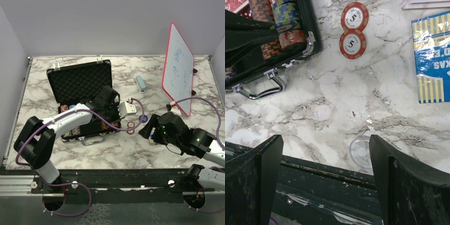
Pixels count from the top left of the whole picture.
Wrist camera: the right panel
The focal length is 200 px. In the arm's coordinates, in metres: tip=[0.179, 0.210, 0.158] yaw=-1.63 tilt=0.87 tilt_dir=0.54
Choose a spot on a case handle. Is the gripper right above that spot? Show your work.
Case handle: at (261, 91)
Going straight down, the gripper lands at: (392, 109)
Gap right in the image ~ -0.262 m
Gap up in the image ~ 0.015 m
Image right, in the arm's axes = (cos(yaw), sin(yaw)) = (cos(-1.63), sin(-1.63)) = (-0.059, -0.998)
Image up, in the arm's axes = (-sin(yaw), cos(yaw)) = (0.998, -0.059)
Move = gap right * image right + gap up * image up = -0.262 * (-0.059, -0.998) + 0.015 * (0.998, -0.059) = (0.030, 0.261) m
Goal = tip + move = (0.179, 0.210) + (0.030, 0.261) = (0.209, 0.471) m
Distance to move = sqrt(0.030**2 + 0.261**2) = 0.263 m
Lined up (within 0.02 m)? 0.263 >= 0.02, so no
